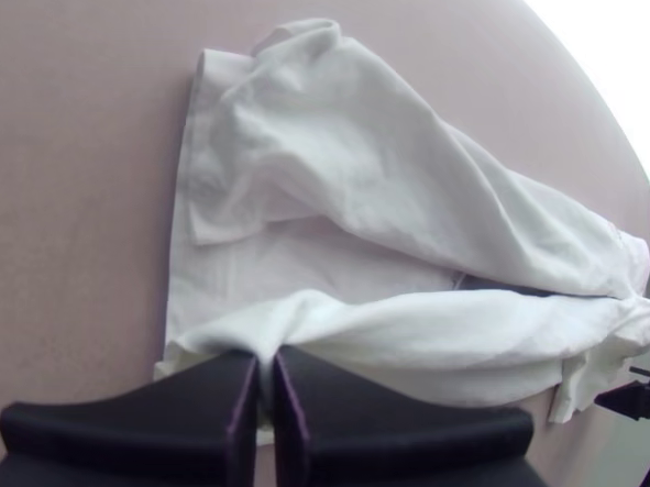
<question>Which of these is closer to the viewer: point (493, 184) or point (354, 63)?</question>
<answer>point (354, 63)</answer>
<question>Could you check which is nearer to the camera, point (530, 98) or point (375, 199)?</question>
<answer>point (375, 199)</answer>
<question>quick q: point (118, 328) farther from cam than point (283, 0)?</question>
<answer>no</answer>
<question>Q: distance between point (283, 0) and point (493, 184)?</question>
<answer>around 18.1 cm</answer>
<question>The shirt at pixel (355, 191) — depth?</question>
<answer>around 18.1 cm</answer>
